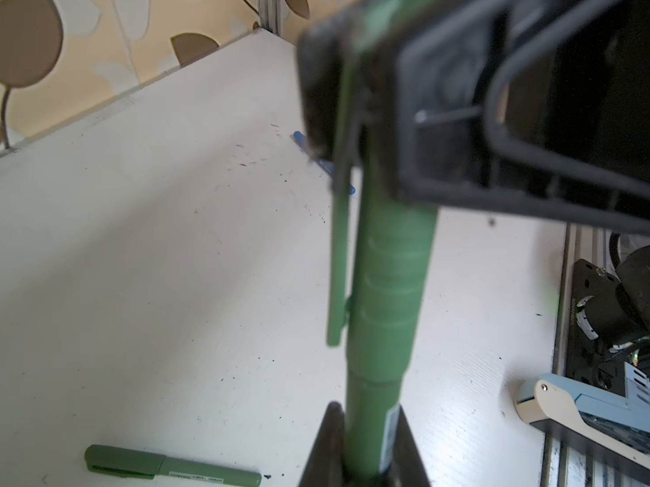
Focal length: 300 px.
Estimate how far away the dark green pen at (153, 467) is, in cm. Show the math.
Physical size: about 13.8 cm
Endpoints: (84, 456), (259, 484)
Apparent size = sqrt((259 - 84)^2 + (484 - 456)^2) = 177 px
Depth = focal length * physical size / apparent size = 300 * 13.8 / 177 = 23.4 cm
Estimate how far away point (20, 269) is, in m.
0.302
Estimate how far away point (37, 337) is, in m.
0.275
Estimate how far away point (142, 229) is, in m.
0.350
